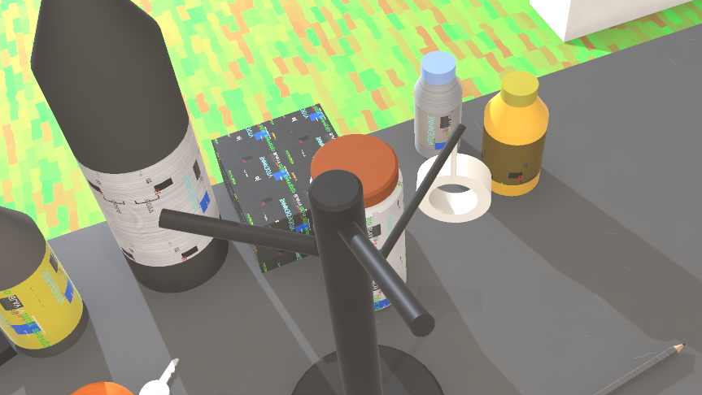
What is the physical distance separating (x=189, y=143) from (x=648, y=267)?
1.267 ft

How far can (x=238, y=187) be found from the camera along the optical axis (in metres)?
0.68

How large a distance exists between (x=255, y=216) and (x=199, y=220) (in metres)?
0.23

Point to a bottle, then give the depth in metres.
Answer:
(436,103), 0.710 metres

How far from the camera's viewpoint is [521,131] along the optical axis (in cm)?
67.0

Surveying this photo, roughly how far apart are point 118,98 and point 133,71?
0.02 meters

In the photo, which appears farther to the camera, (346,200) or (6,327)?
(6,327)

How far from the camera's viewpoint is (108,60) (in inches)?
20.03

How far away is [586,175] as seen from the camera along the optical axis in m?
0.74

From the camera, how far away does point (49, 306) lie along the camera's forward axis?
0.62 meters

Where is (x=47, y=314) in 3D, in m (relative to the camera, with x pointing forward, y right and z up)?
(0.625, -0.234, -0.091)

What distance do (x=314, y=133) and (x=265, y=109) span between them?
1.01m

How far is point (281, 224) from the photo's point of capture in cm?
66.1

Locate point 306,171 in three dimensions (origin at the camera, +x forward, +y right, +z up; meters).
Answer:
(0.688, -0.038, 0.022)

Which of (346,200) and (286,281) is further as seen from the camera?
(286,281)

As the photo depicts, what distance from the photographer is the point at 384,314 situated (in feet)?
2.18

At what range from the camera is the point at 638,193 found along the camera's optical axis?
723 millimetres

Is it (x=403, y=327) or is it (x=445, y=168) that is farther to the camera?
(x=403, y=327)
